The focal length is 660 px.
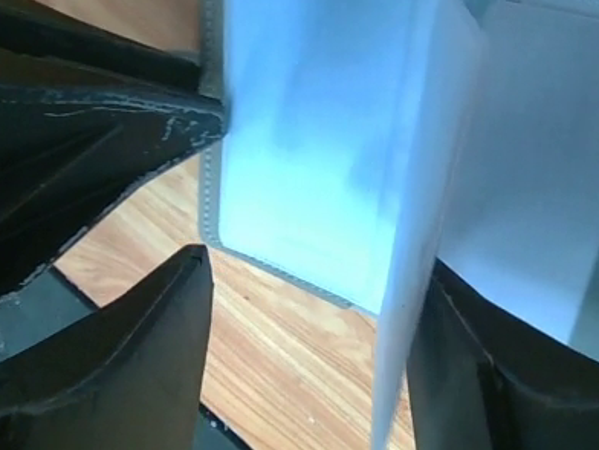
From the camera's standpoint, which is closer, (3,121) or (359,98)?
(3,121)

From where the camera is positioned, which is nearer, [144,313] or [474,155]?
[144,313]

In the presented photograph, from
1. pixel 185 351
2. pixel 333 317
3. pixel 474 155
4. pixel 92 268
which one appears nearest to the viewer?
pixel 185 351

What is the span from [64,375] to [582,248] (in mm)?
109

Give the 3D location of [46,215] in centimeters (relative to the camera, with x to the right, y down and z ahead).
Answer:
(-6.4, -0.3, 16.7)

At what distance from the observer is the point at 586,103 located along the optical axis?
0.128 m

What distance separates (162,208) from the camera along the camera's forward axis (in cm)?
23.6

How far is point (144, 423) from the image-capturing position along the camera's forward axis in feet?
0.304

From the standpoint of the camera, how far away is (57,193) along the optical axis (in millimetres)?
164

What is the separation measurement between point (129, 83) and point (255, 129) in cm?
4.0

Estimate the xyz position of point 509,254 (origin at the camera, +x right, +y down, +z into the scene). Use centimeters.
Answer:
(4.8, 0.7, 15.1)

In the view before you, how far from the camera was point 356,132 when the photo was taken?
0.540 feet

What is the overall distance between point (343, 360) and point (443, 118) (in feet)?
0.322

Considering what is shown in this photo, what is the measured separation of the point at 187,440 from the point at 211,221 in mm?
94

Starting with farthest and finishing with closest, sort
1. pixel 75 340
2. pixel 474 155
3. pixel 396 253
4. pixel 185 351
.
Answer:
pixel 396 253
pixel 474 155
pixel 185 351
pixel 75 340

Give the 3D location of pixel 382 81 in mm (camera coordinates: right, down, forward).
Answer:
(20, -34, 155)

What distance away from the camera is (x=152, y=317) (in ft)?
0.332

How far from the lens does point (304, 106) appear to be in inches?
6.66

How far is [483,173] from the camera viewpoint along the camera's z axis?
0.483 ft

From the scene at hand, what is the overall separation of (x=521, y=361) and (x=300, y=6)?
10.6cm

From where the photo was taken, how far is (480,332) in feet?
0.305

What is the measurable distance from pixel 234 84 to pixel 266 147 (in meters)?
0.019
